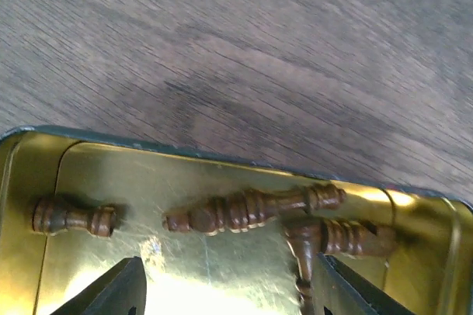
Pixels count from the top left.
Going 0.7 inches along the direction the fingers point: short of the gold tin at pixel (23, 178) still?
Yes
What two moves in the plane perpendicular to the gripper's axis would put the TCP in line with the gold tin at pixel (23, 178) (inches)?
To line the gripper up with the gold tin at pixel (23, 178), it should move 3.1 inches to the left and 0.7 inches up.
